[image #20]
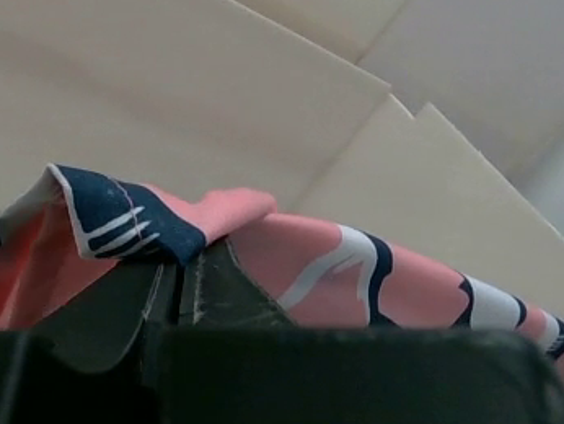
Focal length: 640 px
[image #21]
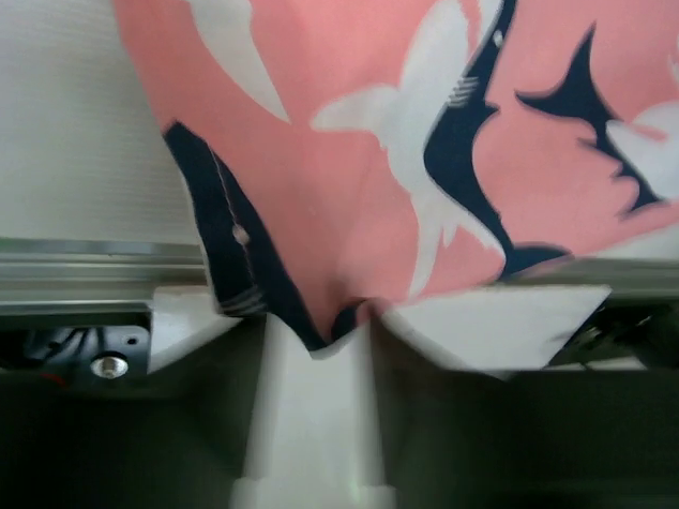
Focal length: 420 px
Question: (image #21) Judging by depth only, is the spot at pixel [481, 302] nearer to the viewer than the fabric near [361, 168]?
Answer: no

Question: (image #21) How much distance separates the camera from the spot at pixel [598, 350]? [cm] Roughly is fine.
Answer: 49

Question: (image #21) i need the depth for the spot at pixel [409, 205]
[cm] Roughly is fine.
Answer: 22

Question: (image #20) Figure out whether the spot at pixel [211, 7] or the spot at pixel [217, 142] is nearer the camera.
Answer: spot at pixel [211, 7]

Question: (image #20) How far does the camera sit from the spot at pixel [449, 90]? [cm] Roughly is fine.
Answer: 134

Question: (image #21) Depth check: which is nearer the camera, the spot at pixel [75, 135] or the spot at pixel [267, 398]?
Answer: spot at pixel [75, 135]

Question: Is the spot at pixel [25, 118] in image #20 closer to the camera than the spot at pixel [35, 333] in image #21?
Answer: no

